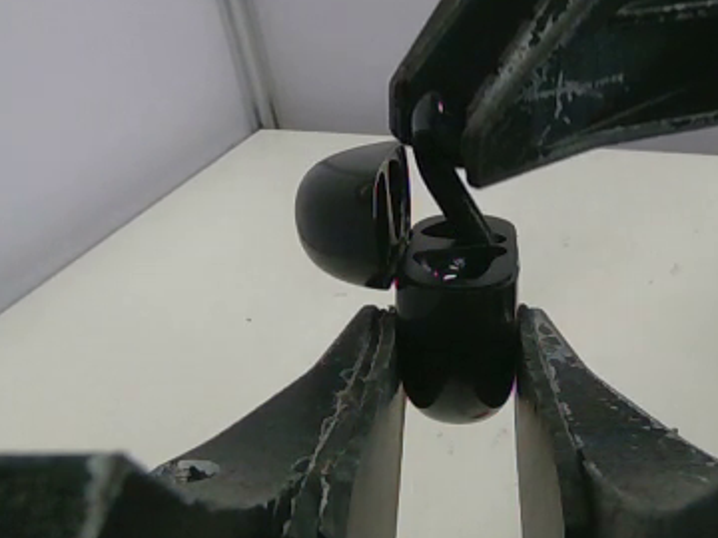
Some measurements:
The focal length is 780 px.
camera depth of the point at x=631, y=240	62 cm
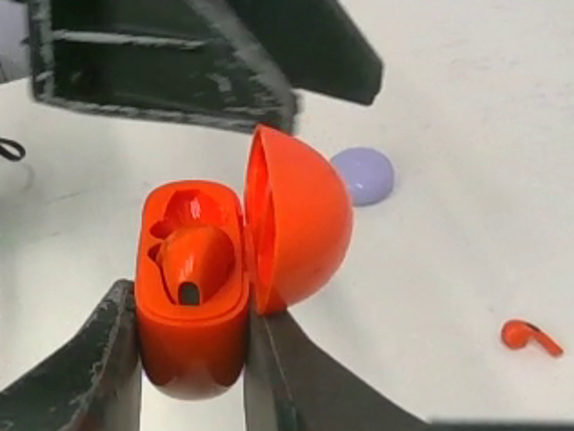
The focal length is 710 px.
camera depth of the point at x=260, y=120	21 cm
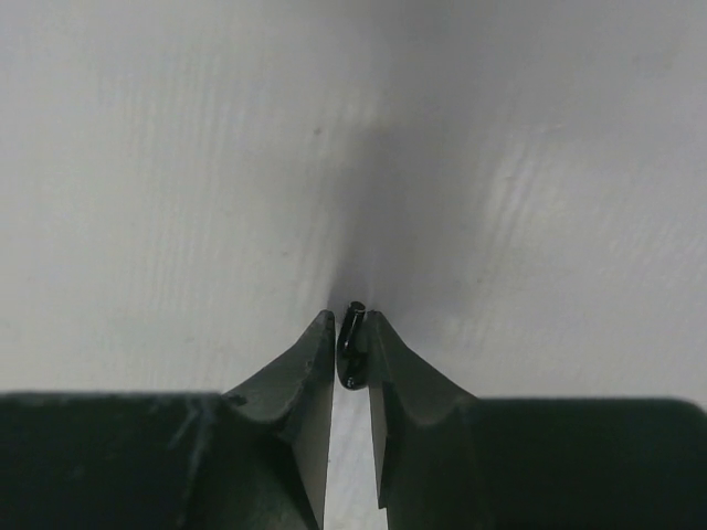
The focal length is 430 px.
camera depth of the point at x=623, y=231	13 cm
